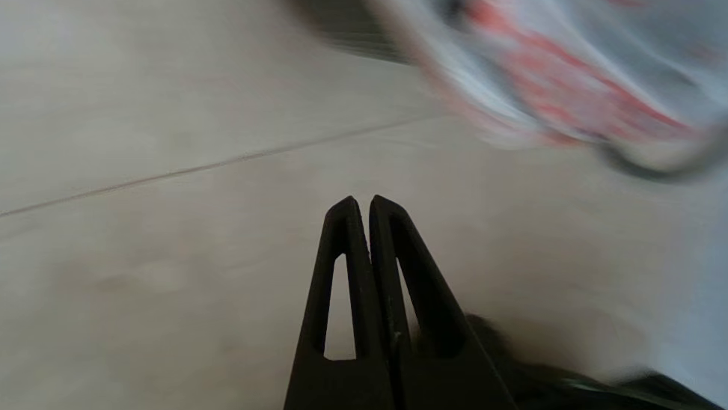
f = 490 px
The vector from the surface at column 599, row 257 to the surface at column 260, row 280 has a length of 404 mm.
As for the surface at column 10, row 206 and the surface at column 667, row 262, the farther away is the surface at column 667, row 262.
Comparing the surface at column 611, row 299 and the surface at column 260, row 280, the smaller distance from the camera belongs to the surface at column 260, row 280.
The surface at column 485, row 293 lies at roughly 552 mm from the camera.
